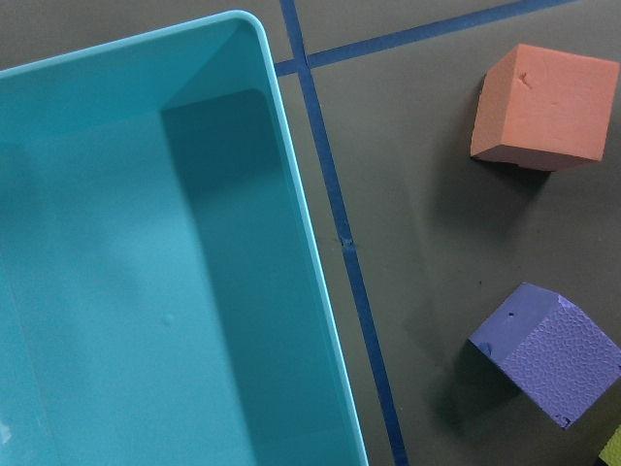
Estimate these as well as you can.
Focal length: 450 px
Input: If I drew a straight line from the point at (59, 329) to the point at (206, 408), how long would it be? Measure in cm.
Output: 12.5 centimetres
Input: If I drew a straight line from the point at (508, 398) to the point at (18, 122), how long would it be? Measure in cm.
Output: 39.3 centimetres
Input: If I drew a straight line from the point at (378, 100) to the point at (300, 276), how long would it be? Measure in cm.
Output: 14.0 centimetres
Input: Say the depth of the point at (59, 329). Measure in cm.
Output: 33.8 centimetres
Input: Of the two, the point at (206, 408) and the point at (18, 122), which one is farther back?
Output: the point at (206, 408)
Input: Need depth of the point at (508, 398) from the camera. Measure in cm.
Output: 33.9 centimetres
